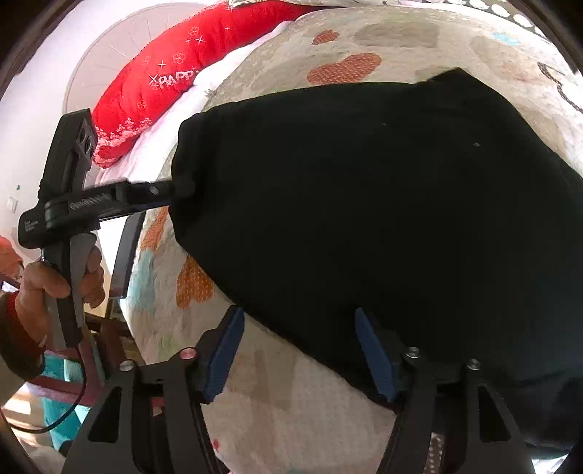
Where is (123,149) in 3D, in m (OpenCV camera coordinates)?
(-0.662, -0.387, 0.600)

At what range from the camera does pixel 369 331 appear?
0.293 ft

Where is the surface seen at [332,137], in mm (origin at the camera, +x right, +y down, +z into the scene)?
(26, -82, 147)

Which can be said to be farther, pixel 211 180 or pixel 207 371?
pixel 211 180

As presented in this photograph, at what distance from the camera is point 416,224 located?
0.111m

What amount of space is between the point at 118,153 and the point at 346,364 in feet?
3.180

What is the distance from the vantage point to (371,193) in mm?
126

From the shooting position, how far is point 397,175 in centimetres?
12.1

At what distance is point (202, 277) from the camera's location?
0.632ft

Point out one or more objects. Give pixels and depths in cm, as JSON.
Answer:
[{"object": "bedspread", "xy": [298, 401], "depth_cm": 12.1}]

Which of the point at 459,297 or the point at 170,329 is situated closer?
the point at 459,297

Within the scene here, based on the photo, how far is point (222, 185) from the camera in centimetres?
18.6

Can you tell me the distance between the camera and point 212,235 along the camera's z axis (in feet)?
0.591

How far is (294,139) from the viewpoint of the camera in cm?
16.1

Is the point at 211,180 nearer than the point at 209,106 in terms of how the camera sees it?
Yes

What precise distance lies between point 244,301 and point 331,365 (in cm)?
7.4

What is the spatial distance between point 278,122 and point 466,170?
0.496 ft

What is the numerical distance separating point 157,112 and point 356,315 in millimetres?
829
